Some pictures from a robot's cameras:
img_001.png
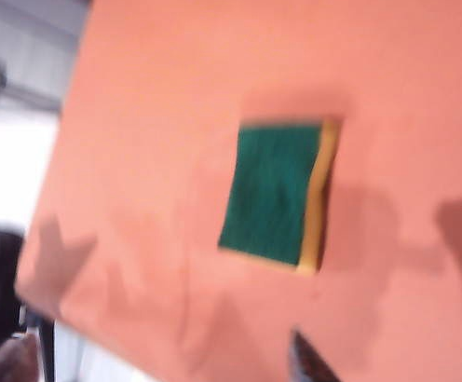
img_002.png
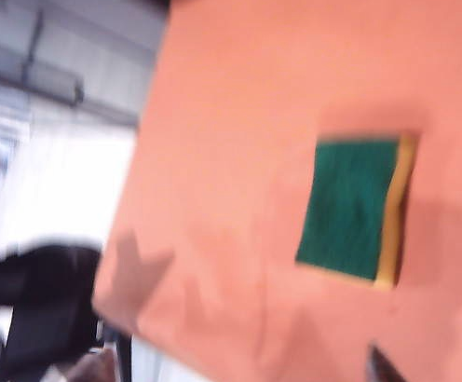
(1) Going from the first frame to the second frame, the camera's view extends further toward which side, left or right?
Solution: left
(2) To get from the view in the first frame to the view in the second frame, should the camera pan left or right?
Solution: left
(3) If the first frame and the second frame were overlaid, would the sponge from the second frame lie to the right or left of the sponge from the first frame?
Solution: right
